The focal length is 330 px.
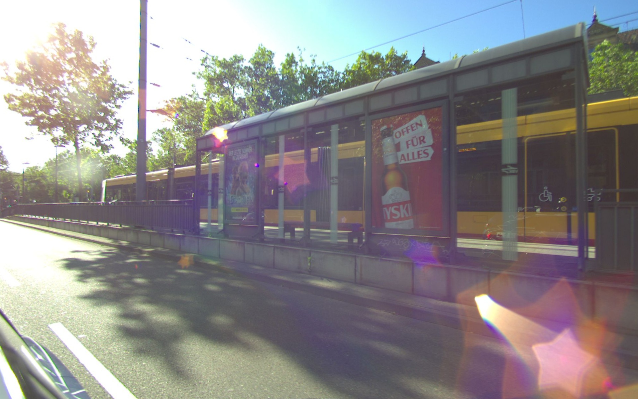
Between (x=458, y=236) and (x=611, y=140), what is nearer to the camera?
(x=458, y=236)

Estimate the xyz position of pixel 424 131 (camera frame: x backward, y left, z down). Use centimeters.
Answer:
(-477, -159, -93)

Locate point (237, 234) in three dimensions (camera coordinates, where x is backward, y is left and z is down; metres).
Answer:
(-7.60, 1.75, 0.81)

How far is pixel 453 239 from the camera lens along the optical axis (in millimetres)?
4469

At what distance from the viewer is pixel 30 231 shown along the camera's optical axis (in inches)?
700

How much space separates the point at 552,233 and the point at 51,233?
65.3 ft

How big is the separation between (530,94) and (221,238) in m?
6.76

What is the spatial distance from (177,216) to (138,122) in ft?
15.6

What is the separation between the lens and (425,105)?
480cm

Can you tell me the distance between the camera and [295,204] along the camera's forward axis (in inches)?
463

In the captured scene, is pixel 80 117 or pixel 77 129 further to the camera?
pixel 77 129

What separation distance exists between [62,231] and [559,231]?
19.5 metres

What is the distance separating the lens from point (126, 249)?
985 cm

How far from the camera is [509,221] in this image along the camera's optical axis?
13.4 feet

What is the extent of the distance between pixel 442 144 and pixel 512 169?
0.93 meters

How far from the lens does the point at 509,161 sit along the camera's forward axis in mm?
4081

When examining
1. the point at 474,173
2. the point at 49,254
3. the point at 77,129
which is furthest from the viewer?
the point at 77,129

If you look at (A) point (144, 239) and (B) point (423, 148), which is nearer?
(B) point (423, 148)

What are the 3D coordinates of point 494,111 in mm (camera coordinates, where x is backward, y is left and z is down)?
(-5833, -3171, -1478)

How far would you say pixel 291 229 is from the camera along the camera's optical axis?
879cm

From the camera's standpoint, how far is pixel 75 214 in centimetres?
1692

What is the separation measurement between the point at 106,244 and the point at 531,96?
1248 centimetres

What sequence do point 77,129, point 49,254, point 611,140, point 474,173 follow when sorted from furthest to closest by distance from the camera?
point 77,129
point 49,254
point 611,140
point 474,173
